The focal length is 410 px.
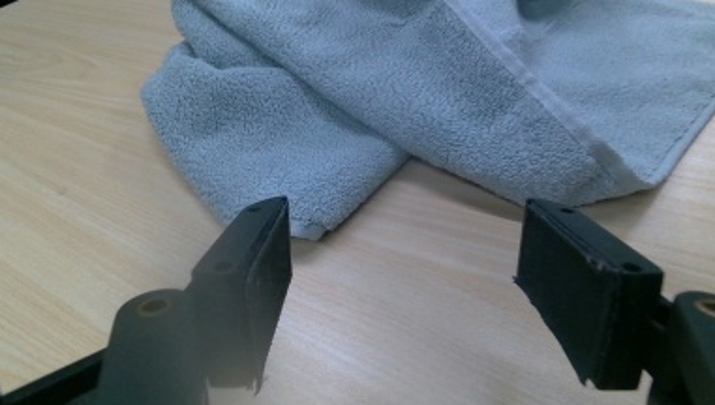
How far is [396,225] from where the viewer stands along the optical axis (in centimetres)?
19.1

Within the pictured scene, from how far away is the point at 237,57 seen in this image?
23.2 cm

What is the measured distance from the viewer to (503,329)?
147mm

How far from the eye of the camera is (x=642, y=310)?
6.7cm

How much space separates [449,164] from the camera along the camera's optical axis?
0.644 ft

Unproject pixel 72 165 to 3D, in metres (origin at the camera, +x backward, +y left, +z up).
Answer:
(-0.272, 0.187, 0.024)

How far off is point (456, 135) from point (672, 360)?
13.9cm

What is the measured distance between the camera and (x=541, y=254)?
8.8 cm

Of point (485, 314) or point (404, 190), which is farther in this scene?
point (404, 190)

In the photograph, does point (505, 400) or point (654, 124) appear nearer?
point (505, 400)

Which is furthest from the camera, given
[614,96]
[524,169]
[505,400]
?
[614,96]

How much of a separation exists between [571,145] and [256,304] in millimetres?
149

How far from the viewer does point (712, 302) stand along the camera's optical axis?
63 millimetres

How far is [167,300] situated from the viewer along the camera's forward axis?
0.220ft

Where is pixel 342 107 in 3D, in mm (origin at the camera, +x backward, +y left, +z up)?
(-215, 8, 50)

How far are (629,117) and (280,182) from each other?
7.60 inches

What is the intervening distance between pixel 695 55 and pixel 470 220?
0.659 feet

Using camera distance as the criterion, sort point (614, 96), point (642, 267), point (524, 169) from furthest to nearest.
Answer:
point (614, 96), point (524, 169), point (642, 267)

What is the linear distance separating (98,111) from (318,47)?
0.21m

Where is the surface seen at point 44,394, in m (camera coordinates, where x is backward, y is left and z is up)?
(-0.059, 0.044, -0.027)

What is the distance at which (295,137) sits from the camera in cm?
21.7

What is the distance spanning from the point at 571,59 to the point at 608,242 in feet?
0.74

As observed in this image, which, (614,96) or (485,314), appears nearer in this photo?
(485,314)
